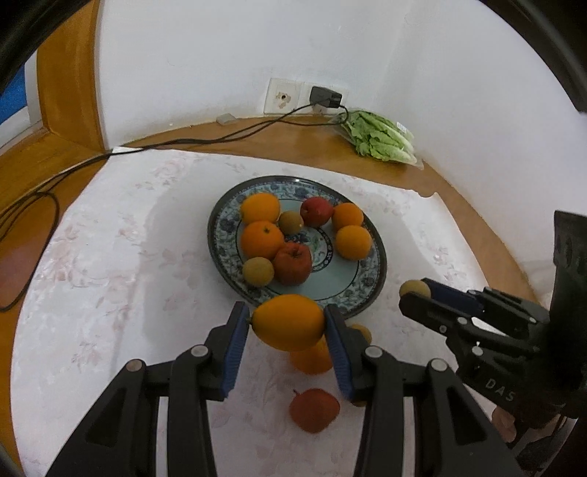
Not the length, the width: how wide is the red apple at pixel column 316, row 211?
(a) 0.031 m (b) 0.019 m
a
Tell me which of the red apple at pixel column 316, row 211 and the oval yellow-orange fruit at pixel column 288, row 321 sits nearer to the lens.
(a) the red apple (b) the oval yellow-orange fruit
b
